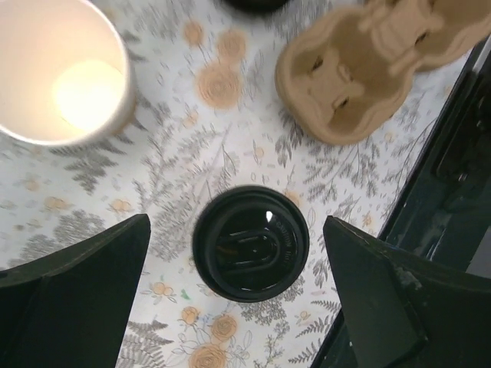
Suppose the picture is mirrored left-to-right. Is the brown pulp cup carrier at pixel (345, 73) then to the right or left of the black lid at pixel (251, 233)?
Answer: left
Suppose the picture is mirrored left-to-right. Is the black lid at pixel (251, 233) then to the left or right of the brown pulp cup carrier at pixel (345, 73)?
Answer: right
If a banner gradually covered the image from the top down, which of the brown pulp cup carrier at pixel (345, 73) or the black lid at pixel (251, 233) would be hidden first?
Answer: the brown pulp cup carrier
Sliding a ruler held flat across the picture from its top edge downward, which of the brown pulp cup carrier at pixel (345, 73) or the black lid at pixel (251, 233) does the ruler reach first?
Answer: the brown pulp cup carrier
